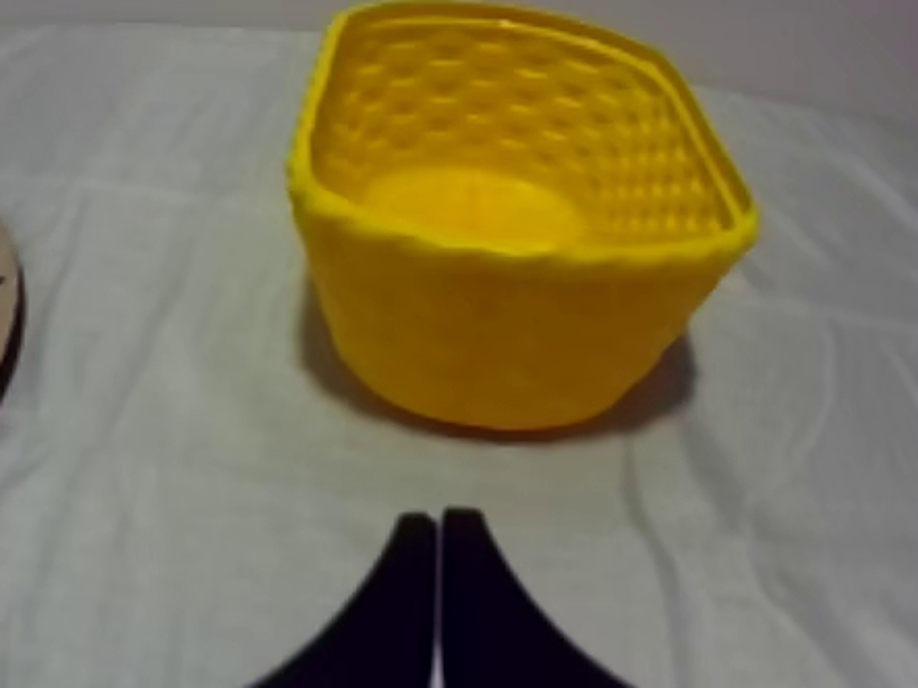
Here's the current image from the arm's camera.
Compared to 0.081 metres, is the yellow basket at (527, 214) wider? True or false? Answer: True
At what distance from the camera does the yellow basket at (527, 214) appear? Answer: 45.6 centimetres
